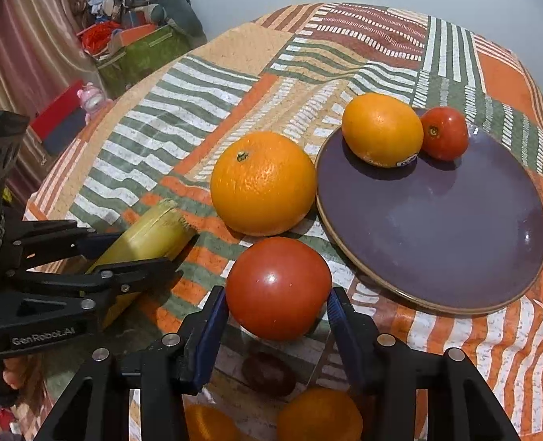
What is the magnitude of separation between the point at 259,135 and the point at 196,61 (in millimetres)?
243

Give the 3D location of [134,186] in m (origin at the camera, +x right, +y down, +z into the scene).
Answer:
(-0.128, -0.033, 0.204)

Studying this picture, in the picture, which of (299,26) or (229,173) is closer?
(229,173)

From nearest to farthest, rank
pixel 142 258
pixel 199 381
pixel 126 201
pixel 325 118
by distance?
pixel 199 381
pixel 142 258
pixel 126 201
pixel 325 118

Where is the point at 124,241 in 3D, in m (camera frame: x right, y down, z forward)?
(-0.094, 0.012, 0.137)

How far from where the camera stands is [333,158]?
0.576ft

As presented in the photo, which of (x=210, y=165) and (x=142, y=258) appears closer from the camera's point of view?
(x=142, y=258)

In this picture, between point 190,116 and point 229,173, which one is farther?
point 190,116

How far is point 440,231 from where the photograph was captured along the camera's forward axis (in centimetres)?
13.2

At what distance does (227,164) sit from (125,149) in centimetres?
18.1

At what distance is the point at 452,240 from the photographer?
12.5cm

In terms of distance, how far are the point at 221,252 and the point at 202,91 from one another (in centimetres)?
22.3

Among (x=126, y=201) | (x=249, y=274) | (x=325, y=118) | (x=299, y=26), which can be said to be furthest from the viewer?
(x=299, y=26)

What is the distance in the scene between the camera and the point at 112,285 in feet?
0.339

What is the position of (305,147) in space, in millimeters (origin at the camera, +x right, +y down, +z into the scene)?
(28, -59, 193)

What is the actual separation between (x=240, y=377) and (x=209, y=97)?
0.286 metres

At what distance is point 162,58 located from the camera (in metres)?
1.070

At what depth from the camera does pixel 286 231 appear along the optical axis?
15.5 centimetres

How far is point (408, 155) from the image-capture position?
14.5cm

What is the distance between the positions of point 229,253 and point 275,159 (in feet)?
0.212

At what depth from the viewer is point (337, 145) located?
18.2cm

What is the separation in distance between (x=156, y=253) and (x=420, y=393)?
0.556 ft

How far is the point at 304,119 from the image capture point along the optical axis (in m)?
0.213
